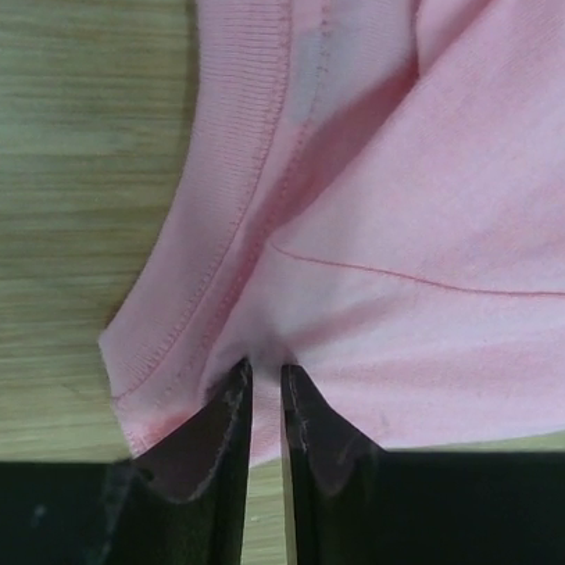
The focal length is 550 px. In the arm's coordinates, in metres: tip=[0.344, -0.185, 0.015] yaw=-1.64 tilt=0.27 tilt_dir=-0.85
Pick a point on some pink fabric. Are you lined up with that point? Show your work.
Pink fabric: at (450, 200)
Spot straight below the gripper: (266, 366)
Gap right in the image ≈ 0.043 m
Gap up in the image ≈ 0.049 m
Image right, in the arm's axes = (cos(yaw), sin(yaw)) = (cos(-1.64), sin(-1.64)) = (-0.069, -0.998)
Image up, in the arm's axes = (-sin(yaw), cos(yaw)) = (0.998, -0.069)
Move = gap right × image right + gap up × image up = 0.043 × (-0.069, -0.998) + 0.049 × (0.998, -0.069) = (0.046, -0.046) m
Target = tip + move = (0.344, -0.185) + (0.046, -0.046) = (0.390, -0.231) m
Length of the move = √(0.046² + (-0.046)²) = 0.065 m
Lined up (within 0.02 m)? 0.065 ≥ 0.02, so no
